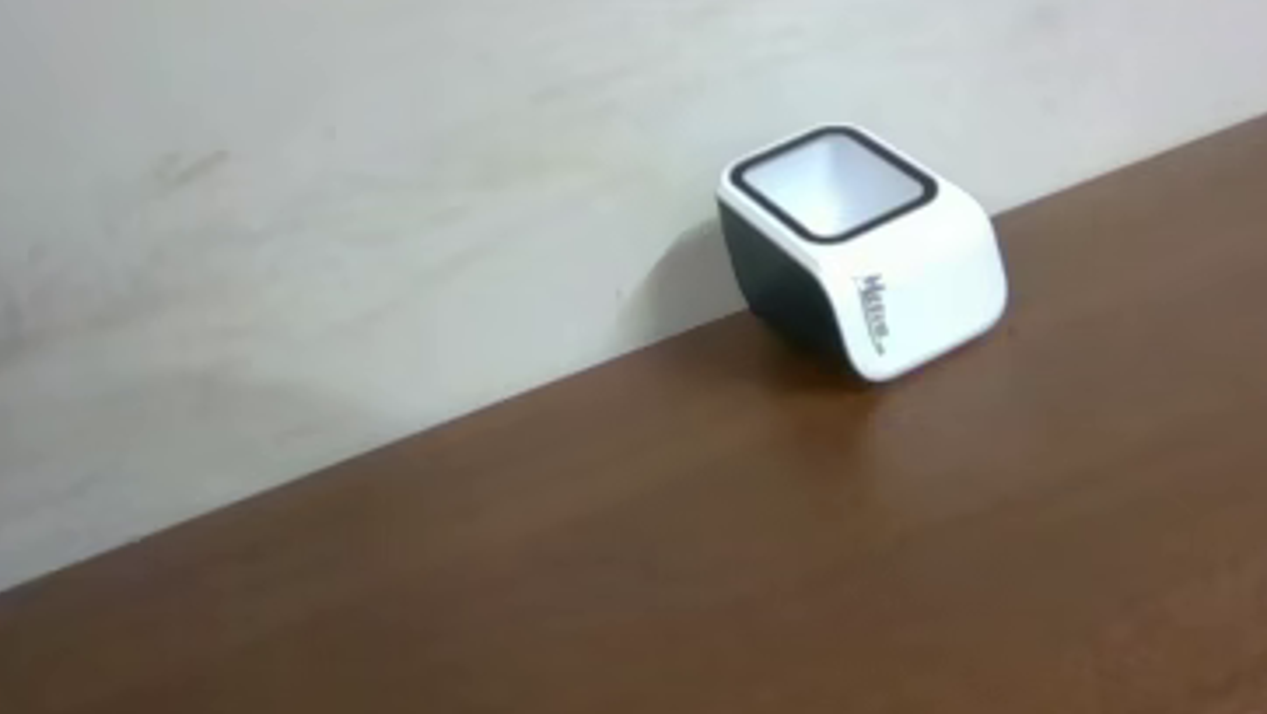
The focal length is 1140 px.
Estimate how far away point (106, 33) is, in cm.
52.8
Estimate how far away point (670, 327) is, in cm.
65.1
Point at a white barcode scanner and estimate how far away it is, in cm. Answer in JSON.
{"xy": [862, 253], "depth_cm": 50.6}
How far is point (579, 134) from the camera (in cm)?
59.2
